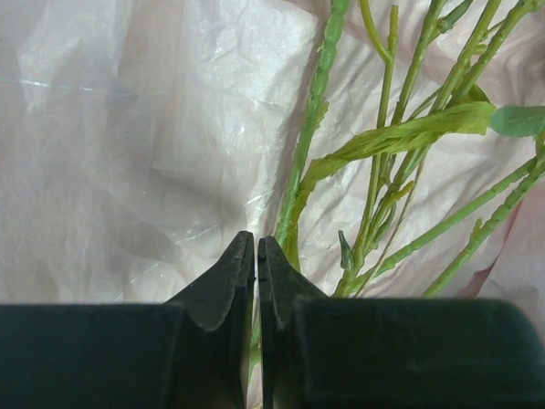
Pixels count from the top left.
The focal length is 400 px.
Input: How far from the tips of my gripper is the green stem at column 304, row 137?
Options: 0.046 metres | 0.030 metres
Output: 0.046 metres
